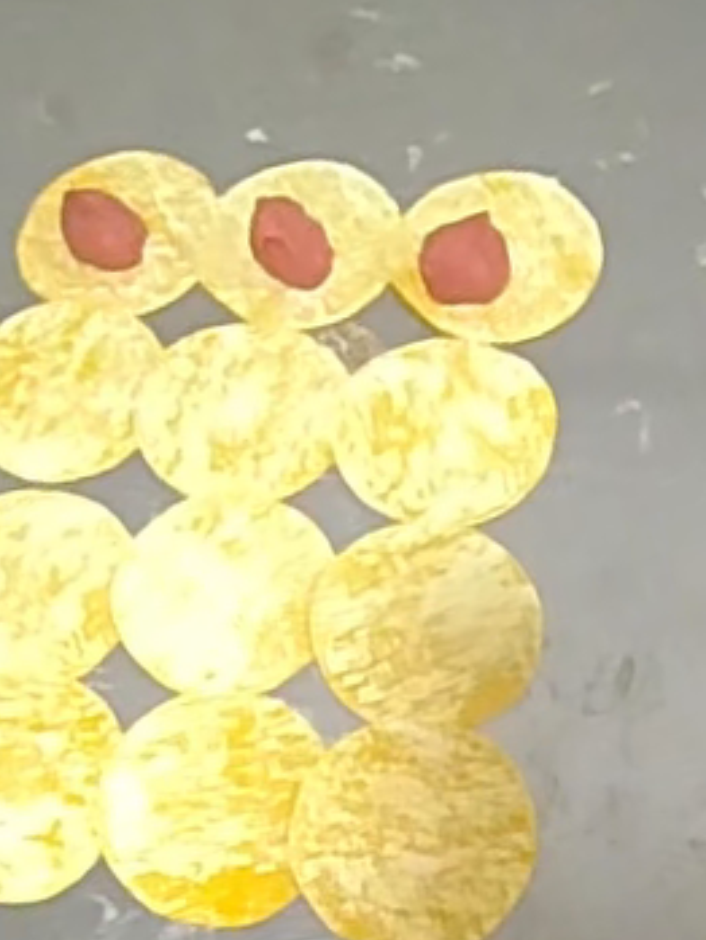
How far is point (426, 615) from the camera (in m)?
0.552
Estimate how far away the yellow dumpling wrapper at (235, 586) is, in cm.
56.8
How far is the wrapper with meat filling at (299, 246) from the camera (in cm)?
61.8
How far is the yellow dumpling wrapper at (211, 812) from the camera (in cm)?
53.6
